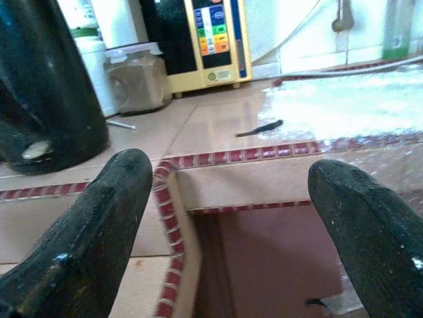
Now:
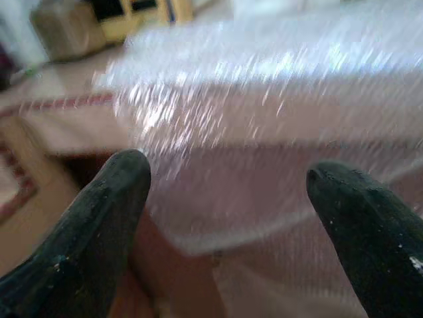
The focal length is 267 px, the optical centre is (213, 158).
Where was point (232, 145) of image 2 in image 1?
out of view
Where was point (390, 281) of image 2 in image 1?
on the gripper
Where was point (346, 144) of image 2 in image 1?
out of view
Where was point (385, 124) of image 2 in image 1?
out of view
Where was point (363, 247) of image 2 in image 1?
on the gripper
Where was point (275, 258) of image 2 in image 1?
out of view
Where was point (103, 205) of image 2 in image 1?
on the gripper
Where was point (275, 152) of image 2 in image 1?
out of view
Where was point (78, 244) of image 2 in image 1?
on the gripper
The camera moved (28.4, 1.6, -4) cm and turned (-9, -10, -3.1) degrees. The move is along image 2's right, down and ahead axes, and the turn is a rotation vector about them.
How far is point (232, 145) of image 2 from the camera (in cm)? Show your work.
Same point in image 1: out of view, so can't triangulate
Estimated depth ≈ 29.4 cm
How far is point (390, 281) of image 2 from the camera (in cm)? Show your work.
Same point in image 1: it moves with the camera, so can't triangulate
Estimated depth ≈ 6.2 cm
